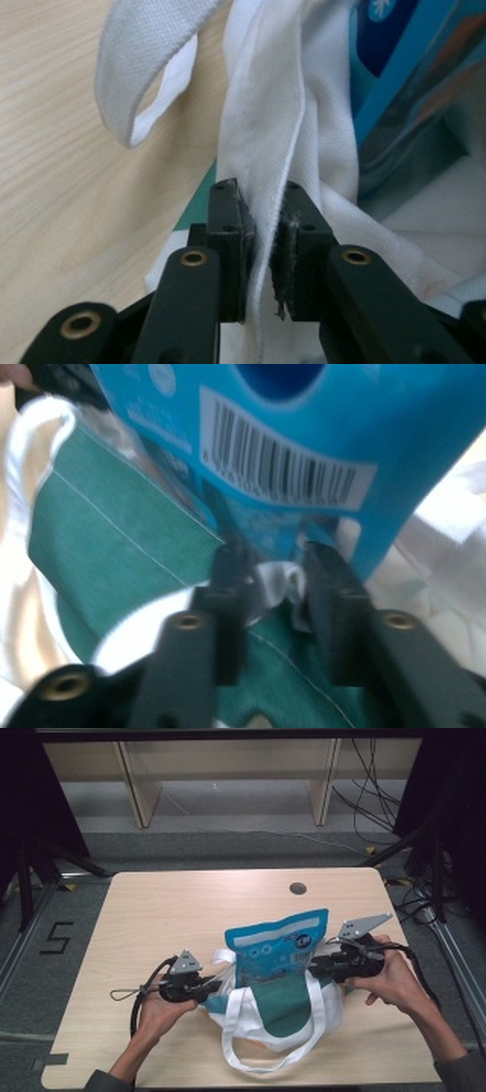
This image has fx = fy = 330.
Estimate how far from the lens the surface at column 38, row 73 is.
About 20.7 centimeters from the camera.
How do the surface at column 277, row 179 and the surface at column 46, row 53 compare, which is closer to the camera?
Looks like the surface at column 277, row 179.
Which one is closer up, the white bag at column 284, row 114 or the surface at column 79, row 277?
The white bag at column 284, row 114, it seems.
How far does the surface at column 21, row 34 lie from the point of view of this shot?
22.7 centimeters from the camera.
